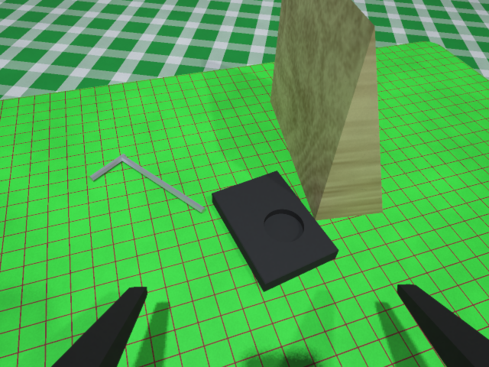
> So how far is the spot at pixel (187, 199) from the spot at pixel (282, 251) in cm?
6.8
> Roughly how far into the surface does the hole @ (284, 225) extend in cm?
0.4
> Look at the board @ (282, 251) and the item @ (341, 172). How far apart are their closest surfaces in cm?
0.4
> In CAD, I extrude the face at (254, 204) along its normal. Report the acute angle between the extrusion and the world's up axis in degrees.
0
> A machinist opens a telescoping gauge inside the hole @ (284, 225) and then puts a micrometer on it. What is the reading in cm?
2.3
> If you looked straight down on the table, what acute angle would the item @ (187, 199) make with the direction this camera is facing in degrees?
56
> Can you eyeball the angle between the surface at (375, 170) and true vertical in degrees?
0
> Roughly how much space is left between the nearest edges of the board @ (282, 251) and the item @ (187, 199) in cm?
0.6
